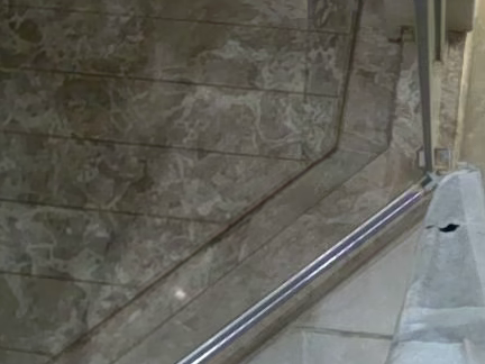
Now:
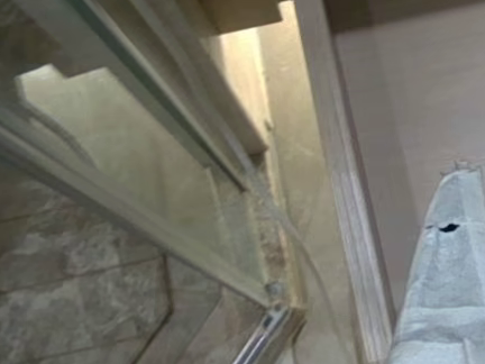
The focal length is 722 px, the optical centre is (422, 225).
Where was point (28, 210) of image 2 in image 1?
[236, 20]
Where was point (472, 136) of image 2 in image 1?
out of view
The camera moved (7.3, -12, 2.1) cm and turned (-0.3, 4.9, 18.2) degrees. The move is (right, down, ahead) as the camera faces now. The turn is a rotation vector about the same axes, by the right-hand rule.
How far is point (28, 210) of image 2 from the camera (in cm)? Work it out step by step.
In image 1: (236, 20)
Lens distortion: small
Corrected for the turn = (236, 20) rotated by (0.3, -4.9, -18.2) degrees = (111, 90)
Disparity in y = 90 - 210 = -120 px
Pixels from centre = 90 - 225 = -135 px
Depth = (focal length * move down - pixels from centre * move ahead) / disparity = (722 * (-12) - (-135) * 2.1) / (-120) = (-8664 - (-283.5)) / (-120) = -8380.5 / (-120) = 69.8 cm
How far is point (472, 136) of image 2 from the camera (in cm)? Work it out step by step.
In image 1: out of view, so can't triangulate
Estimated depth: about 52.1 cm
